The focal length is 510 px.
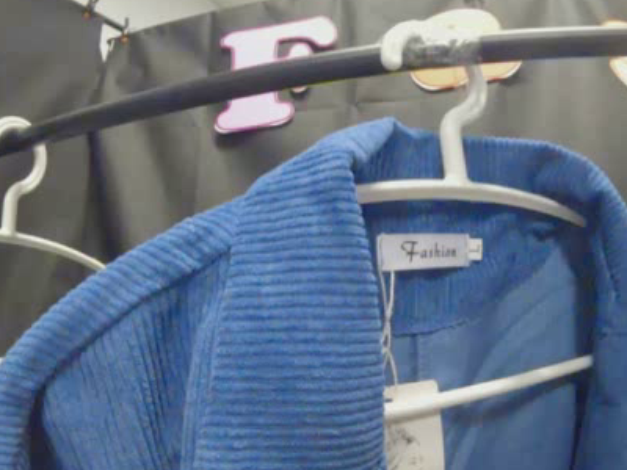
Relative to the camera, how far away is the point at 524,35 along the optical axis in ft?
0.691

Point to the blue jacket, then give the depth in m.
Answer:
(282, 412), 0.132 m

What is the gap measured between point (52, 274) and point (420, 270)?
1.031m

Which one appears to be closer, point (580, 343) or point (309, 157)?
point (309, 157)

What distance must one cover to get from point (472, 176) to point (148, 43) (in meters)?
1.299

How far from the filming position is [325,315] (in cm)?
13.9

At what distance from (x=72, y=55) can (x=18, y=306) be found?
2.578 feet

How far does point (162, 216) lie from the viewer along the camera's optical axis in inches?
41.32

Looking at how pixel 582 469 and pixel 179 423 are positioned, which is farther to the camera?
pixel 582 469

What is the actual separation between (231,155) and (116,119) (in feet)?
2.557

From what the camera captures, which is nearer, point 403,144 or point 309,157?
point 309,157

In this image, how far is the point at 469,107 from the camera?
22.9 centimetres

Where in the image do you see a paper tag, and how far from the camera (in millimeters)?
(411,467), 186 millimeters

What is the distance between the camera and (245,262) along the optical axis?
0.148 meters

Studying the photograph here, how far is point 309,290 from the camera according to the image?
0.141 m

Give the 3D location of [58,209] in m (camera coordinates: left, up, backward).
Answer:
(0.587, 0.070, -1.050)

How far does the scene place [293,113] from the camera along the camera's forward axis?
107.0 centimetres

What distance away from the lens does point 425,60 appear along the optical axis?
0.225 m

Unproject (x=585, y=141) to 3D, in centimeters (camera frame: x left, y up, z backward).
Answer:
(-52.9, 20.6, -85.5)
